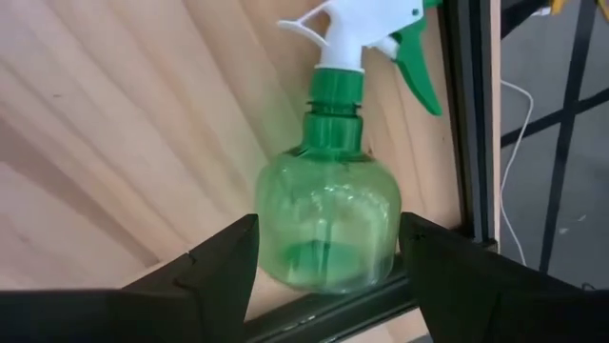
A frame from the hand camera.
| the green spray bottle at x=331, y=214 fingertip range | 0.051 m |
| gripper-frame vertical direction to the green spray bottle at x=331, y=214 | down |
